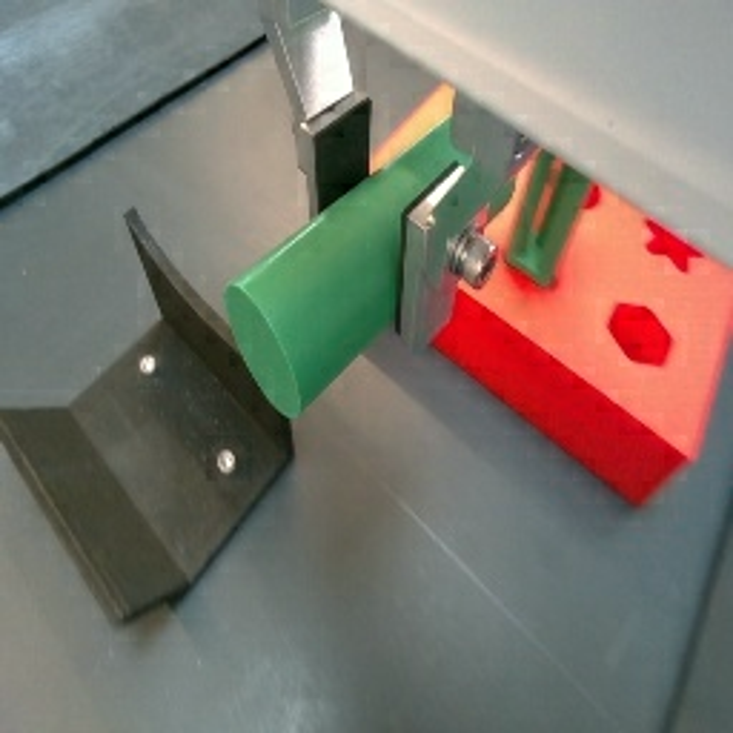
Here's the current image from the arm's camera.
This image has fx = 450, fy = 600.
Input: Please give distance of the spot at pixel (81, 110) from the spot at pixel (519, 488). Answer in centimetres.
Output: 41 cm.
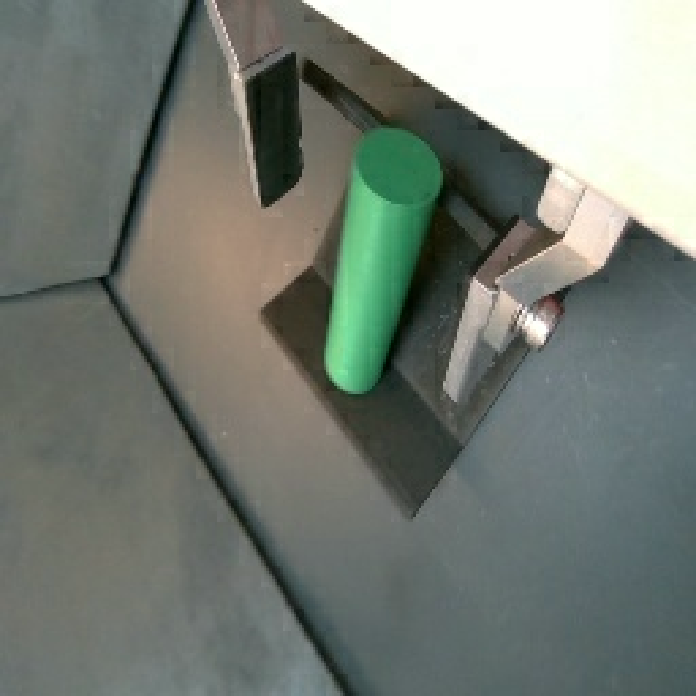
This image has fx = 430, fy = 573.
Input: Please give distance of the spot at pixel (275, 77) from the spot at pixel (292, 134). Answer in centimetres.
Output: 2 cm.
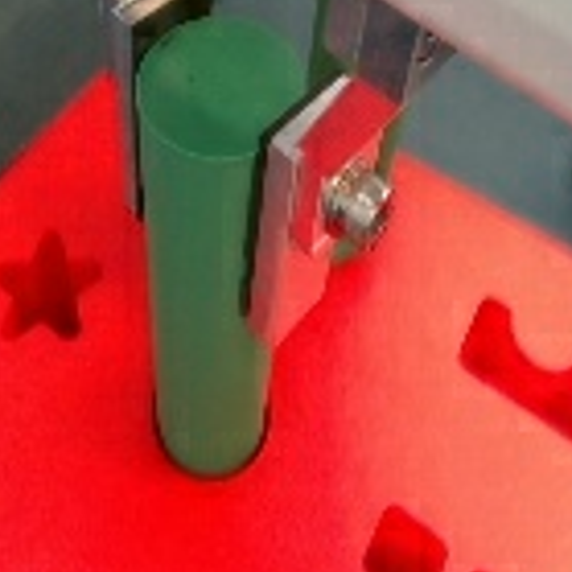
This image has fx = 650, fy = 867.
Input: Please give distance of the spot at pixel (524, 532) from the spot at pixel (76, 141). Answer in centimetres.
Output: 18 cm.
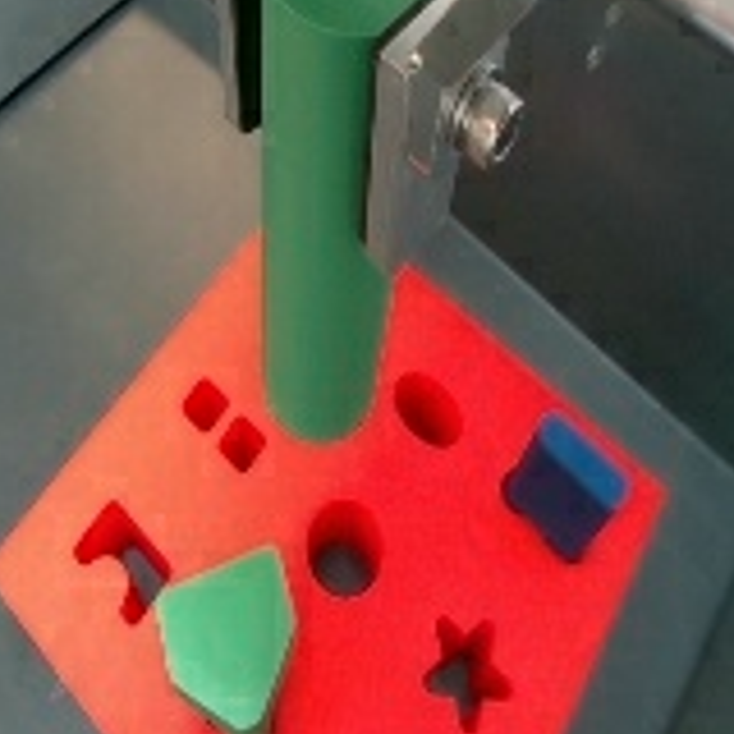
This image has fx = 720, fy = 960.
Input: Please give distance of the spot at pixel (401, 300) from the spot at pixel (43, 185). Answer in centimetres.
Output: 25 cm.
